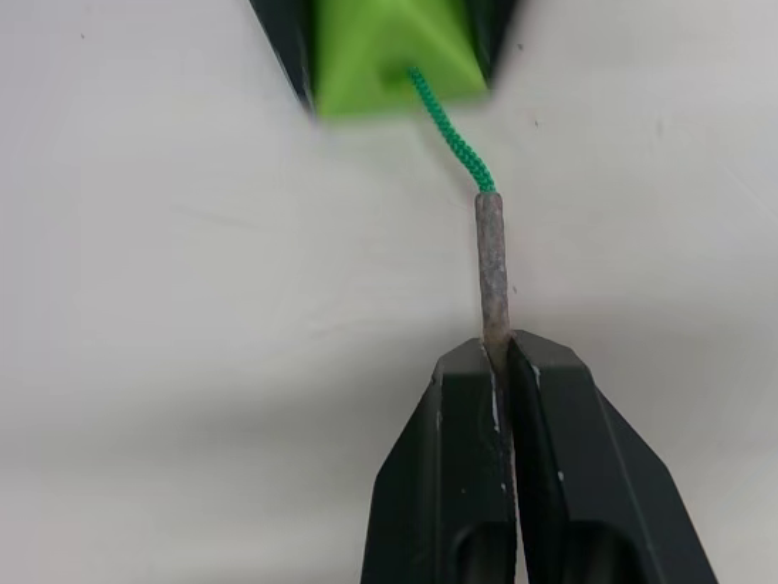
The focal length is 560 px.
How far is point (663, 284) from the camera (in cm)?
10.6
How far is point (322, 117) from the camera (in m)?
0.106
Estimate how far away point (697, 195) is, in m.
0.110
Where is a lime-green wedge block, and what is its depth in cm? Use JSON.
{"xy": [382, 24], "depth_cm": 9.3}
